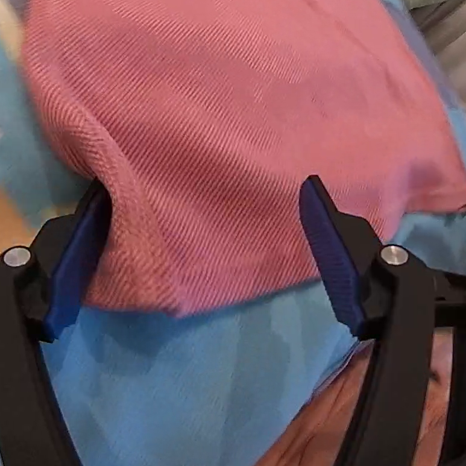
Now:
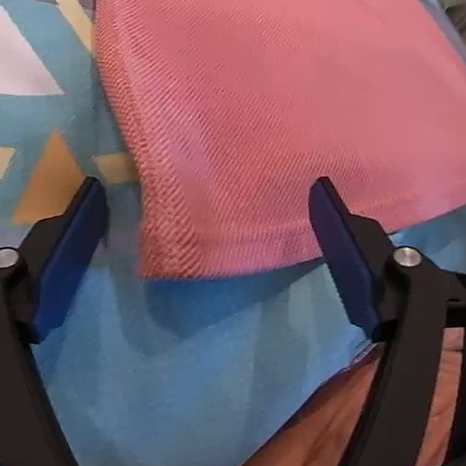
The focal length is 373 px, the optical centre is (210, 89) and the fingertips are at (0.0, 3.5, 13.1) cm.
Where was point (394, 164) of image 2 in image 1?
[353, 180]
